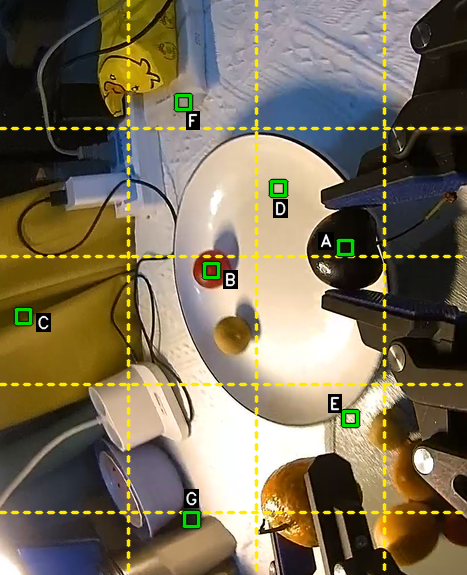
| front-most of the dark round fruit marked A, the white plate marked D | the dark round fruit |
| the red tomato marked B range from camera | 24.2 cm |
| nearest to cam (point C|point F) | point F |
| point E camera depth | 20.1 cm |
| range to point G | 42.6 cm |
